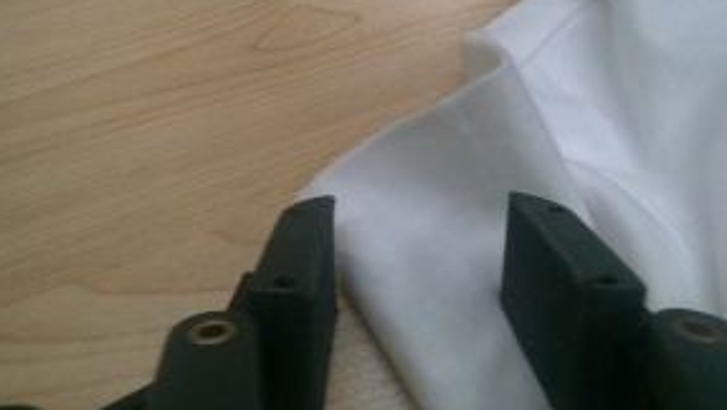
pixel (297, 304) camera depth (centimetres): 7
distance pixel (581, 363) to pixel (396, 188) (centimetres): 5
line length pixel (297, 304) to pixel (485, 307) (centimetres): 4
